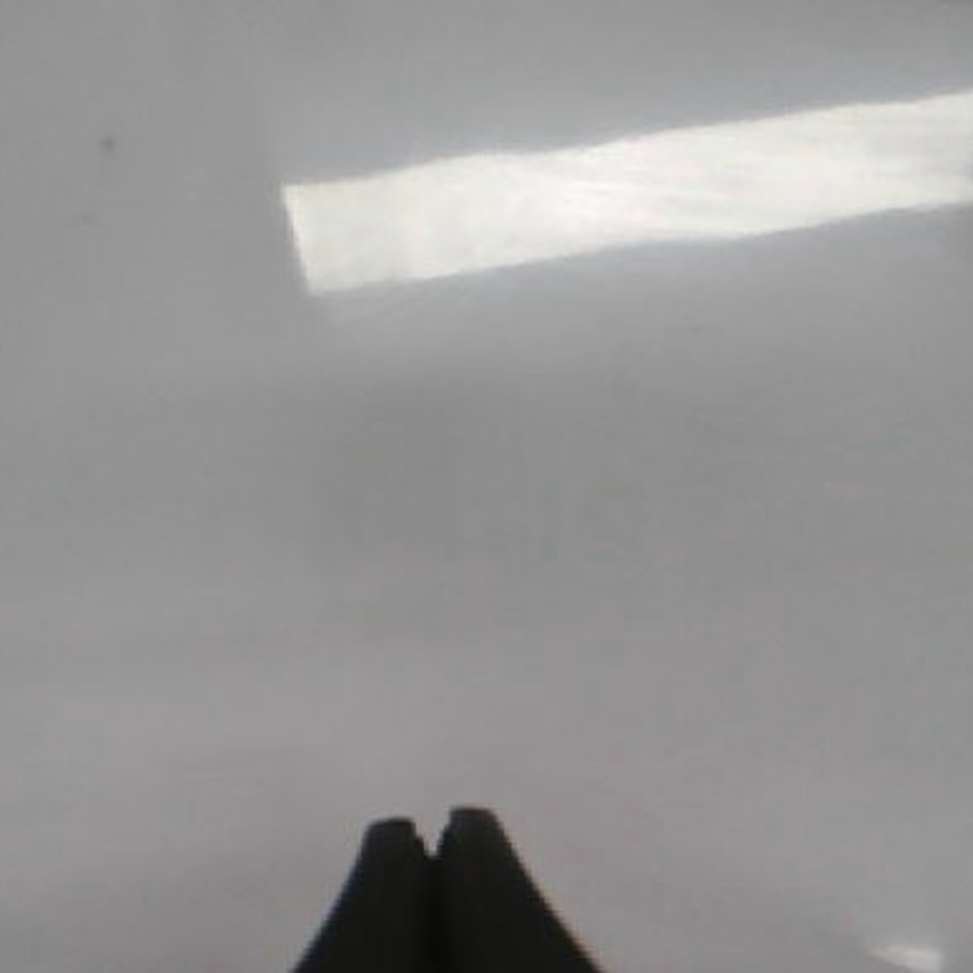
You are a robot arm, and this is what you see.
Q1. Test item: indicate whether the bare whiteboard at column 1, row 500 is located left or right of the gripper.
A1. Left

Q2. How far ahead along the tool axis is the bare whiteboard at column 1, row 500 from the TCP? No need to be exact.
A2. About 3 inches

